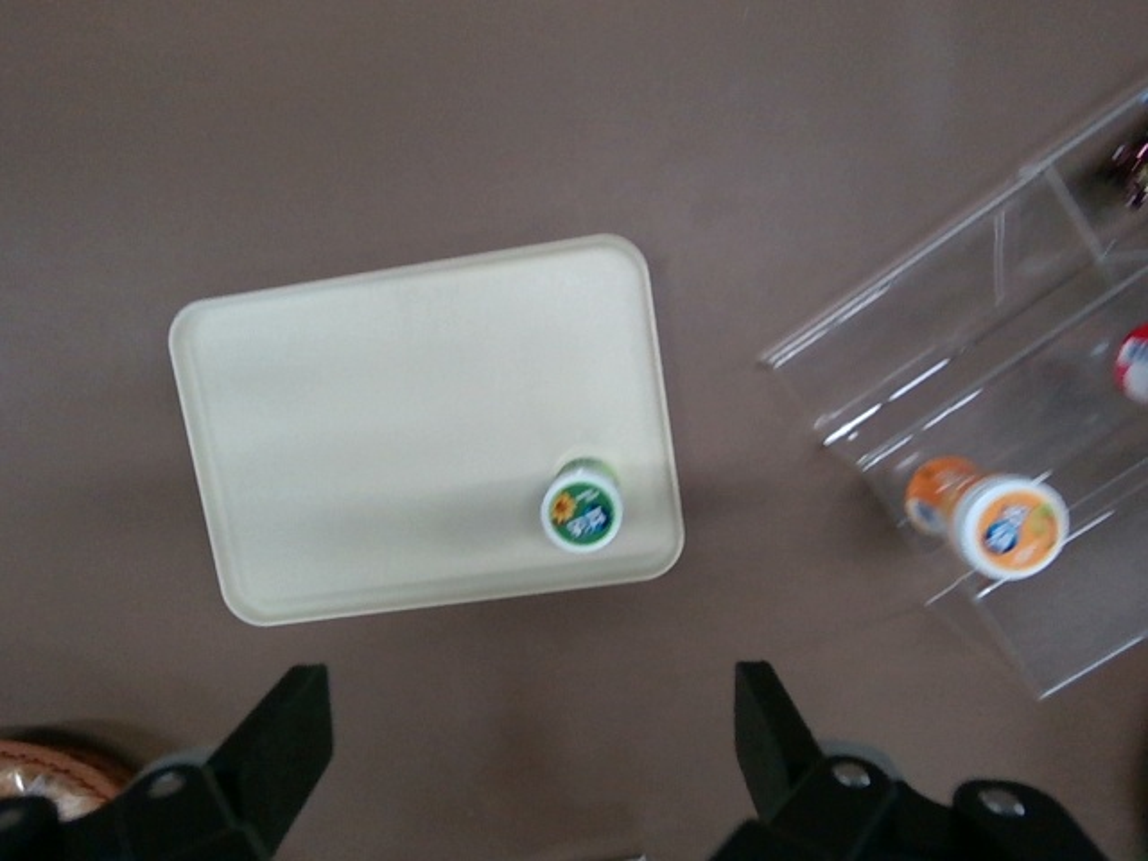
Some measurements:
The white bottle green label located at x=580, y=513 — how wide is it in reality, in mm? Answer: Approx. 41 mm.
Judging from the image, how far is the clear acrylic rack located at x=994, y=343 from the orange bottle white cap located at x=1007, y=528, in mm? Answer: Approx. 209 mm.
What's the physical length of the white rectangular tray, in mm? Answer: Approx. 385 mm.
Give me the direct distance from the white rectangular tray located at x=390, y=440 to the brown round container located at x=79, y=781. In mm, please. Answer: Approx. 380 mm.
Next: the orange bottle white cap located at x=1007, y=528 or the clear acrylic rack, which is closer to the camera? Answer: The orange bottle white cap.
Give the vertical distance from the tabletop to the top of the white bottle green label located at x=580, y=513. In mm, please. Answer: Approx. 83 mm.
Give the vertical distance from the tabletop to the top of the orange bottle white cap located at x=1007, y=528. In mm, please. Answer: Approx. 170 mm.
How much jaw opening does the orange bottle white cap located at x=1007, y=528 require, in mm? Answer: Approx. 57 mm.
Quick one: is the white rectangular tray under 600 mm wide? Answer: Yes.
